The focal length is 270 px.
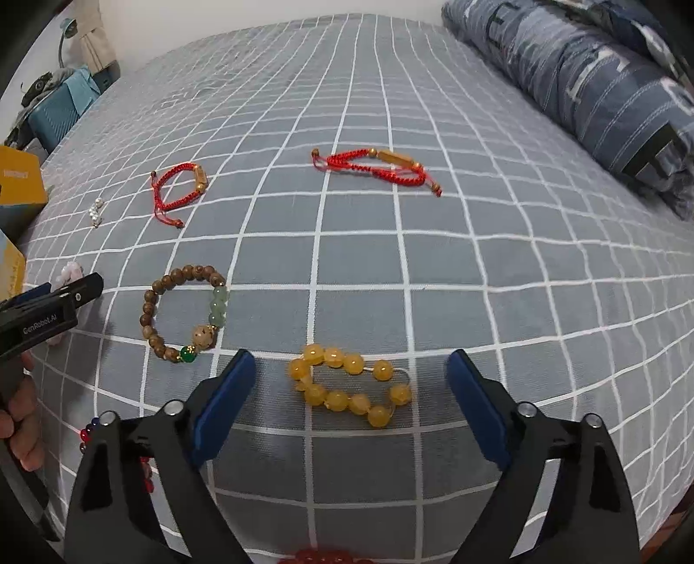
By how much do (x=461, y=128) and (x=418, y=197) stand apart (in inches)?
6.07

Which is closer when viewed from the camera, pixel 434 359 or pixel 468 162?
pixel 434 359

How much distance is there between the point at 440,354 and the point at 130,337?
0.179 m

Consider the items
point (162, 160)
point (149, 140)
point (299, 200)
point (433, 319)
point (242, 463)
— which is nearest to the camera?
point (242, 463)

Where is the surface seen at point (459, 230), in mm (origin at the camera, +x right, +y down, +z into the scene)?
(68, -34, 160)

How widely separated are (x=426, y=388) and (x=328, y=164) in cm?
16.8

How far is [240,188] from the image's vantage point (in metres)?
0.180

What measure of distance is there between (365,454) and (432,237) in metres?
0.125

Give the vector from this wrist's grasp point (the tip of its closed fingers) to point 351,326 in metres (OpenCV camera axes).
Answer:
(-0.002, -0.015, 0.000)

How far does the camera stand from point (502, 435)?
6.0cm

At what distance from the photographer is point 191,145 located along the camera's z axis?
0.755 ft

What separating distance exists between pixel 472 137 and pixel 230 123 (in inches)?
10.93

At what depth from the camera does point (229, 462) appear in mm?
94

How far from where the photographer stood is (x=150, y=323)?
0.400 feet

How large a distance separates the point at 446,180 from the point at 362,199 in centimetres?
7.0

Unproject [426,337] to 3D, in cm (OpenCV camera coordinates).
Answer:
(3.6, 2.7, 12.7)

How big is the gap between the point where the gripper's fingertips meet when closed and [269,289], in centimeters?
5.8

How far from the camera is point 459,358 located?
10.1 centimetres

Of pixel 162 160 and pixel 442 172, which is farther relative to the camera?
pixel 162 160

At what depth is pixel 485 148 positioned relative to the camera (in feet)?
0.728

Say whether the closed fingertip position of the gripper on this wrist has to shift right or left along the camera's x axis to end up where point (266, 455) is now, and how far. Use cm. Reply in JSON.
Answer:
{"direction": "left", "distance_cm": 4.1}

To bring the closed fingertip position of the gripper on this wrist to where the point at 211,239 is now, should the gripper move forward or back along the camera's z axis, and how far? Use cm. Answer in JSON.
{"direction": "forward", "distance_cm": 2.5}

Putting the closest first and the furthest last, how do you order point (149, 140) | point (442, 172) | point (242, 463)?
point (242, 463) < point (442, 172) < point (149, 140)

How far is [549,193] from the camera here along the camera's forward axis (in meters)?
0.184

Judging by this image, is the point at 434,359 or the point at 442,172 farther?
the point at 442,172

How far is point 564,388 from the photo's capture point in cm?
10.8

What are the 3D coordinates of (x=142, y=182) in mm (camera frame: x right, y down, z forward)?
(-221, -104, 199)
